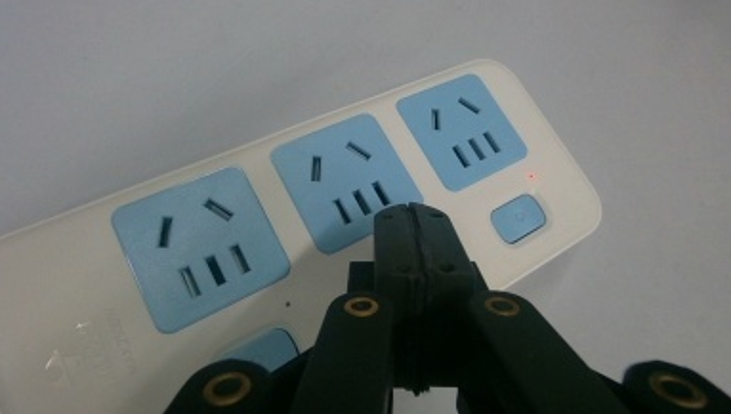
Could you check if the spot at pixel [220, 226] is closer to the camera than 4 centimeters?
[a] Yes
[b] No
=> b
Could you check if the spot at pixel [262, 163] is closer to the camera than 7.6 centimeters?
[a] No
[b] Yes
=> a
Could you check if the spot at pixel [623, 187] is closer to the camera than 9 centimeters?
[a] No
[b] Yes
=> a
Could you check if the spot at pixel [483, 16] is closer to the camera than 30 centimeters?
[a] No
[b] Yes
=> b
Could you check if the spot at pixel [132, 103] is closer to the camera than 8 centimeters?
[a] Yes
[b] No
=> b
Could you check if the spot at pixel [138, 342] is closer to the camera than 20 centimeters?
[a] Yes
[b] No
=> a
